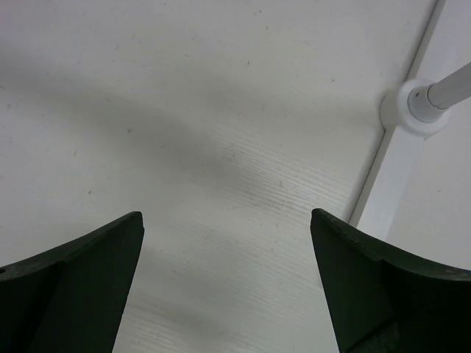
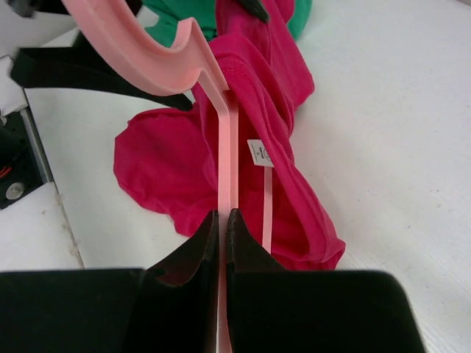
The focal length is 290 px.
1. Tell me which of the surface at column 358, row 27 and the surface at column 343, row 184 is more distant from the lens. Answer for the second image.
the surface at column 358, row 27
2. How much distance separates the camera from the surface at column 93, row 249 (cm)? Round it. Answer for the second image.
38 centimeters
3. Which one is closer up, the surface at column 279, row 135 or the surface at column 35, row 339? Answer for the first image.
the surface at column 35, row 339
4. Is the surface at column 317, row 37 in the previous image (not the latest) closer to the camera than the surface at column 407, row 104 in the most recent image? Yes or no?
yes
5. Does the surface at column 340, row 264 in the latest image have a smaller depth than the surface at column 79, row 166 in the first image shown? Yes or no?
no
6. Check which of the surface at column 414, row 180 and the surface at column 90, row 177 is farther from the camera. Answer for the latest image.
the surface at column 90, row 177
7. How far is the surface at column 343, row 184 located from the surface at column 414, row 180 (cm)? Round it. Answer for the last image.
8 centimeters
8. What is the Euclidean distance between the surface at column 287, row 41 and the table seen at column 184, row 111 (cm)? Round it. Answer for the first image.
13 centimeters
